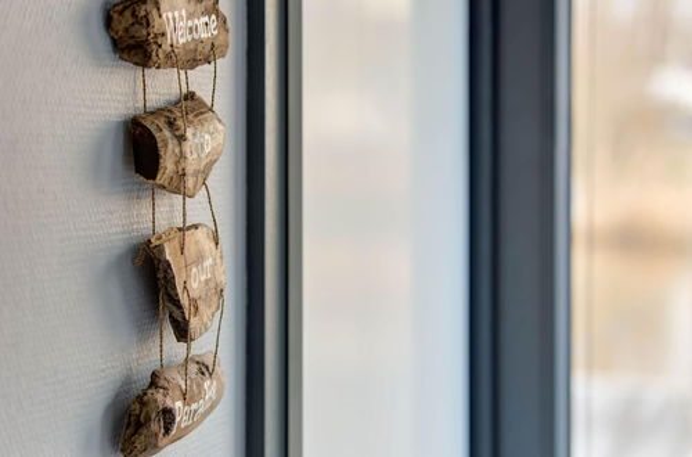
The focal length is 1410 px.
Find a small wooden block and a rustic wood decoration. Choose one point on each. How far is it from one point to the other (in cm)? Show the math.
Small wooden block: pixel (193, 273), depth ≈ 121.3 cm
Rustic wood decoration: pixel (176, 171), depth ≈ 117.7 cm
Offset in the image plane ≈ 8.7 cm
Depth offset = 121.3 - 117.7 = 3.6 cm
Total distance = √(offset in the image plane² + depth offset²) = √(8.7² + 3.6²) = 9.4 cm
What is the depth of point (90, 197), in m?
1.12
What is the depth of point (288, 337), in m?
1.45
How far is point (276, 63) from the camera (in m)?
1.42
